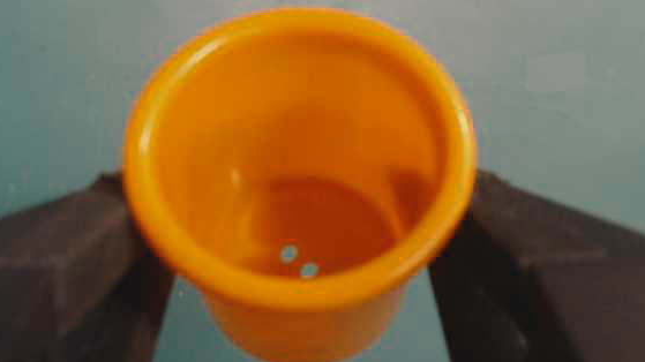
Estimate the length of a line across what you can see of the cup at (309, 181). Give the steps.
Physical size ≈ 5.5 cm
Edges: (156, 74), (426, 263)
Size in the image = √((426 - 156)² + (263 - 74)²) = 330 px
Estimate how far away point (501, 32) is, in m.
0.295
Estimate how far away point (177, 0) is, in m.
0.308
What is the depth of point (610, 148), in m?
0.263
